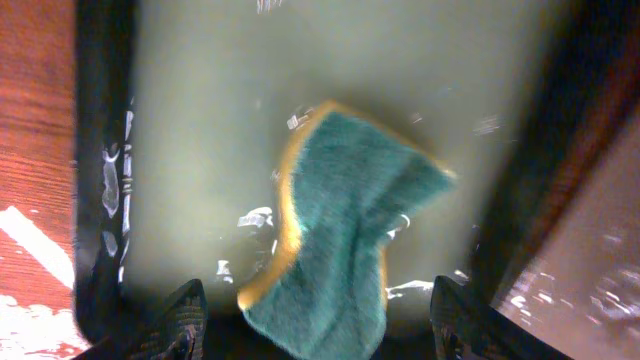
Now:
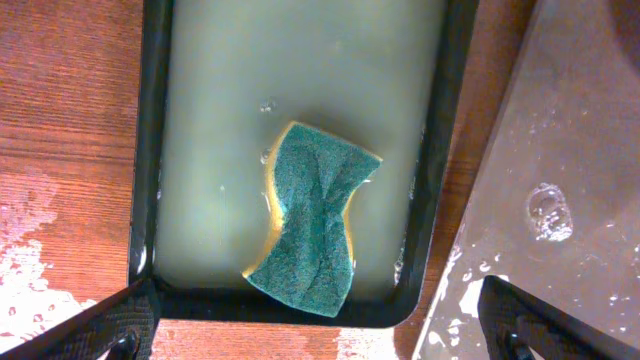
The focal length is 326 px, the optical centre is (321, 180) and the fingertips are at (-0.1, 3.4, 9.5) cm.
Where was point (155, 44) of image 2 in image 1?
out of view
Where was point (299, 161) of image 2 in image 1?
[333, 169]
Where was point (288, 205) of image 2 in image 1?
[310, 225]
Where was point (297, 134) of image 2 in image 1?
[334, 128]
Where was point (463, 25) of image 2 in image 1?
out of view
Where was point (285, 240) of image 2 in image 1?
[301, 268]
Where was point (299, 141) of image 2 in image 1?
[336, 139]
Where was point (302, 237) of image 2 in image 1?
[324, 271]
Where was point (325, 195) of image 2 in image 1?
[362, 215]
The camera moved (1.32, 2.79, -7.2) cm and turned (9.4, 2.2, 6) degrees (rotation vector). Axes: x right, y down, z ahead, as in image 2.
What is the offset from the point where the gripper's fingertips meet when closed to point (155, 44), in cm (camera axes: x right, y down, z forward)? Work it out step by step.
Match in image 1: out of view, so can't triangulate
Depth by eye ≈ 19.6 cm
Right of the camera ≈ -10.1 cm
Down from the camera ≈ -8.3 cm
Offset = (right, down, depth) - fingertips = (-10.1, -8.3, 19.6) - (-0.1, 3.4, 9.5) = (-10.0, -11.7, 10.1) cm
Between the fingers? no
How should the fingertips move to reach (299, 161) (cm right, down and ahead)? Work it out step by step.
Match in image 1: (333, 169)
Lens distortion: small
Corrected for the turn = (333, 169) rotated by (-9.4, -2.2, -6) degrees = (322, 222)
Shift in y = 222 - 161 = 61 px
Pixels from centre = 222 - 180 = 42 px
Depth = (focal length · move down - pixels from centre · move ahead) / shift = (326 · 2.79 - 42 · (-7.2)) / 61 = (909.54 - (-302.4)) / 61 = 1211.94 / 61 = 19.9 cm
Right of the camera = (x - centre x) · depth / focal length = (299 - 321) · 19.9 / 326 = -1.3 cm
Down from the camera = (y - centre y) · depth / focal length = (161 - 180) · 19.9 / 326 = -1.2 cm
Offset = (right, down, depth) - fingertips = (-1.3, -1.2, 19.9) - (-0.1, 3.4, 9.5) = (-1.2, -4.6, 10.4) cm
Between the fingers? no
